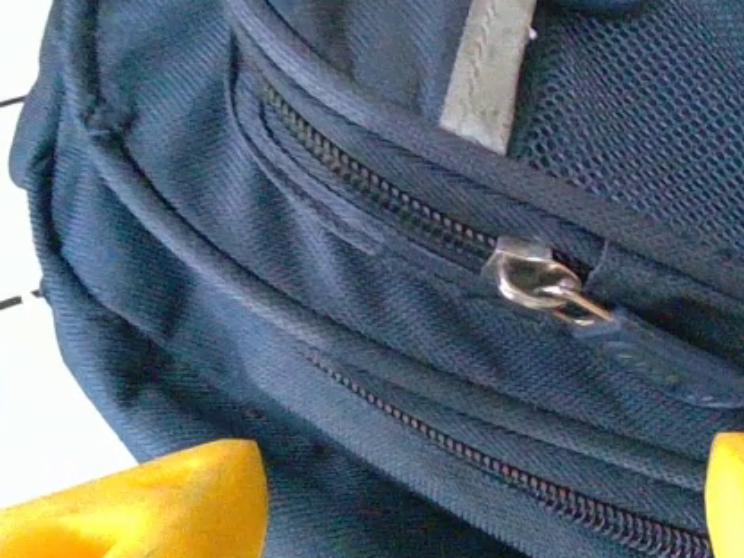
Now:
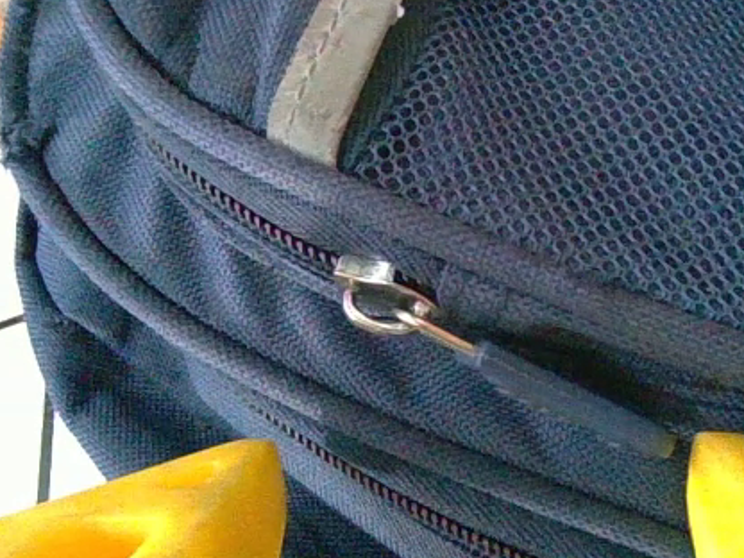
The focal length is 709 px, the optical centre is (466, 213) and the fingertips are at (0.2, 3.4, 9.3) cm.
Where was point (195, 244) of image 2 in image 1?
[294, 233]
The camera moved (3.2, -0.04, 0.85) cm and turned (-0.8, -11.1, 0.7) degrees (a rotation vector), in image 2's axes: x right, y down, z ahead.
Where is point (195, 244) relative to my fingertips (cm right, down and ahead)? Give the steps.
Match in image 1: (294, 233)
Lens distortion: small
Without the rotation = (294, 233) rotated by (0.8, 11.1, -0.7) degrees = (435, 224)
Disparity in x = 435 - 195 = 240 px
Pixels from centre = 435 - 466 = -31 px
Depth = (focal length * move right - pixels from centre * move ahead) / disparity = (709 * 3.2 - (-31) * 0.85) / 240 = (2268.8 - (-26.35)) / 240 = 2295.15 / 240 = 9.6 cm
Right of the camera = (x - centre x) * depth / focal length = (195 - 466) * 9.6 / 709 = -3.7 cm
Down from the camera = (y - centre y) * depth / focal length = (244 - 213) * 9.6 / 709 = 0.4 cm
From the fingertips = (right, down, depth) - fingertips = (-3.7, 0.4, 9.6) - (0.2, 3.4, 9.3) = (-3.9, -3.0, 0.3) cm
Between the fingers? no
